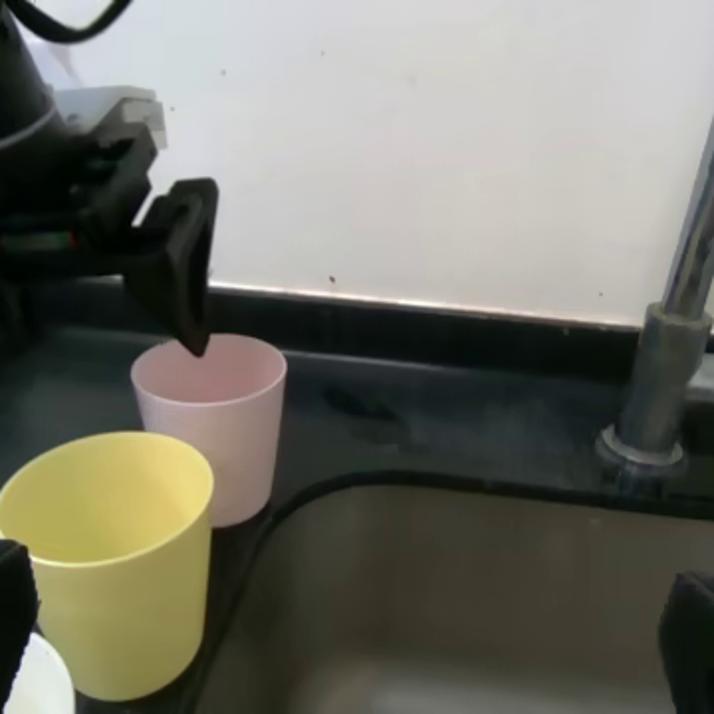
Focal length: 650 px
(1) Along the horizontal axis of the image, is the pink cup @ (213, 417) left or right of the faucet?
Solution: left
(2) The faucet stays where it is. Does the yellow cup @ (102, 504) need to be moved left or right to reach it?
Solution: right
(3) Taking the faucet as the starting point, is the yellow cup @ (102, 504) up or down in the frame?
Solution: down
